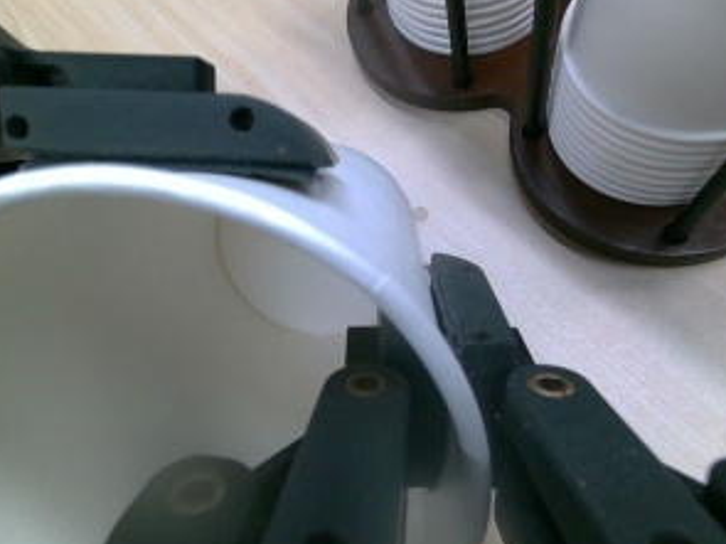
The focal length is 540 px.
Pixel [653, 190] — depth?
17.7 centimetres
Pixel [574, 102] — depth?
16.9 centimetres
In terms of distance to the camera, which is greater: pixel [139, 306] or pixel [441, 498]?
pixel [139, 306]
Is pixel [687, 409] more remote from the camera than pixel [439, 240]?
no
